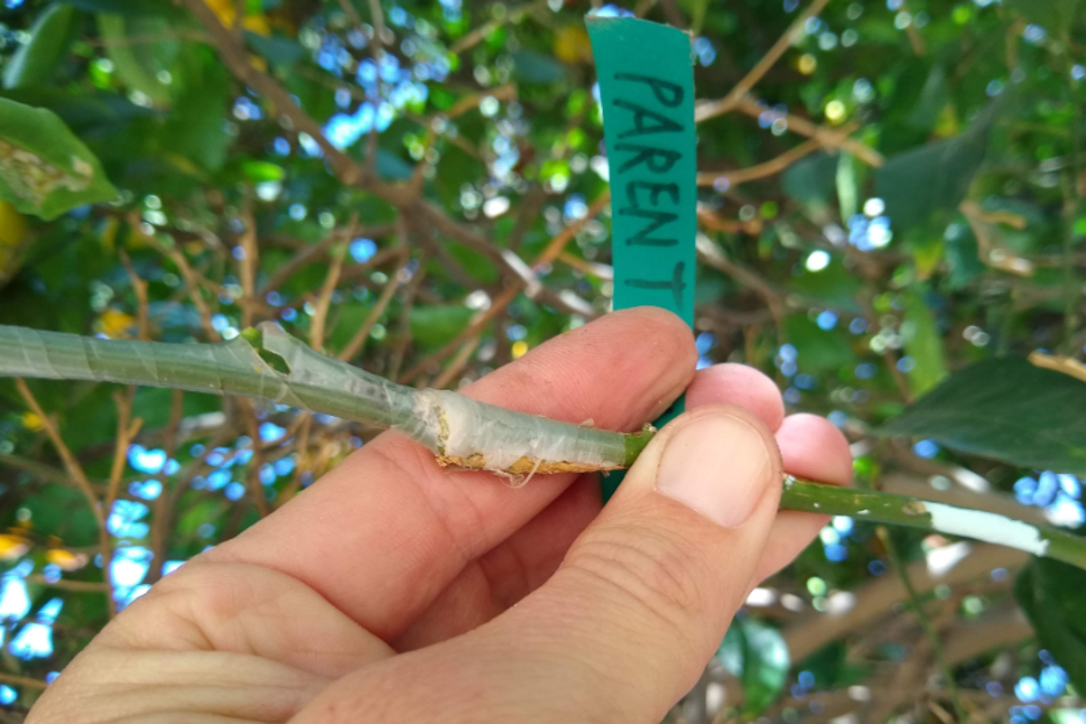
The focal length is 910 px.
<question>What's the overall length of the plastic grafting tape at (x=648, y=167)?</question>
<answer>approximately 11.0 centimeters</answer>
